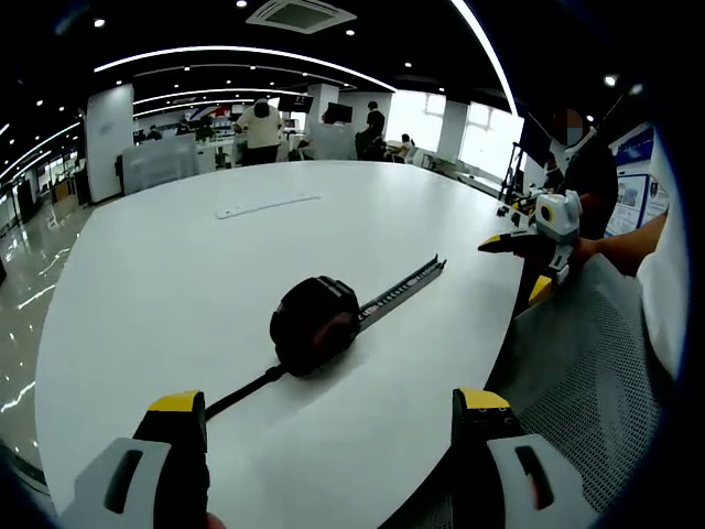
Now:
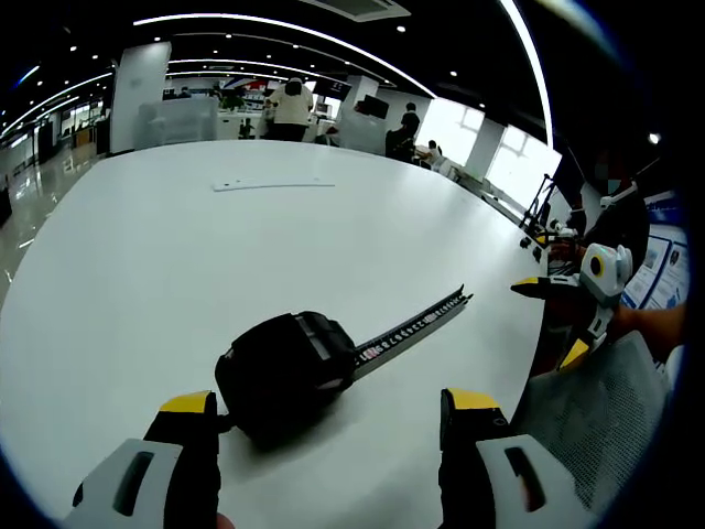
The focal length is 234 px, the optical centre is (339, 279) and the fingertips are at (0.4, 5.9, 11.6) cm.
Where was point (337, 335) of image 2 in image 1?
[342, 285]
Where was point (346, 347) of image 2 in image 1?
[349, 291]
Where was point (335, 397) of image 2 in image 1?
[350, 342]
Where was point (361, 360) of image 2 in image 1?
[364, 316]
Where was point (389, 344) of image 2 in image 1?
[383, 303]
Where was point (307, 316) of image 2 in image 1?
[322, 278]
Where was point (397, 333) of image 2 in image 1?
[388, 295]
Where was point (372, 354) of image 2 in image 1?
[372, 310]
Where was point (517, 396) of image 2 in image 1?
[501, 334]
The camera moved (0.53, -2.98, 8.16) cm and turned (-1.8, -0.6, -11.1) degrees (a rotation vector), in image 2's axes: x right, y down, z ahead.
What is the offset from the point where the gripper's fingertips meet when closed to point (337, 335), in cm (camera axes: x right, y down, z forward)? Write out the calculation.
In image 1: (342, 285)
Lens distortion: small
Corrected for the turn = (342, 285) rotated by (1.8, 0.6, 11.1) degrees = (344, 278)
Shift in y = 278 - 335 = -57 px
Pixels from centre = 278 - 279 = -1 px
Depth = (focal length * move down - pixels from centre * move ahead) / shift = (234 * (-2.98) - (-1) * 8.16) / (-57) = (-697.32 - (-8.16)) / (-57) = -689.16 / (-57) = 12.1 cm
Right of the camera = (x - centre x) * depth / focal length = (337 - 339) * 12.1 / 234 = -0.1 cm
Down from the camera = (y - centre y) * depth / focal length = (335 - 279) * 12.1 / 234 = 2.9 cm
From the fingertips = (right, down, depth) - fingertips = (-0.1, 2.9, 12.1) - (0.4, 5.9, 11.6) = (-0.5, -3.0, 0.5) cm
Between the fingers? no
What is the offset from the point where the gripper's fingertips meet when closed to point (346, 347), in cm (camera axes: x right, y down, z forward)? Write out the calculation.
In image 1: (349, 291)
Lens distortion: small
Corrected for the turn = (349, 291) rotated by (1.8, 0.6, 11.1) degrees = (350, 286)
Shift in y = 286 - 347 = -61 px
Pixels from centre = 286 - 279 = 7 px
Depth = (focal length * move down - pixels from centre * move ahead) / shift = (234 * (-2.98) - 7 * 8.16) / (-61) = (-697.32 - 57.12) / (-61) = -754.44 / (-61) = 12.4 cm
Right of the camera = (x - centre x) * depth / focal length = (346 - 339) * 12.4 / 234 = 0.4 cm
Down from the camera = (y - centre y) * depth / focal length = (347 - 279) * 12.4 / 234 = 3.6 cm
From the fingertips = (right, down, depth) - fingertips = (0.4, 3.6, 12.4) - (0.4, 5.9, 11.6) = (0.0, -2.3, 0.8) cm
Between the fingers? no
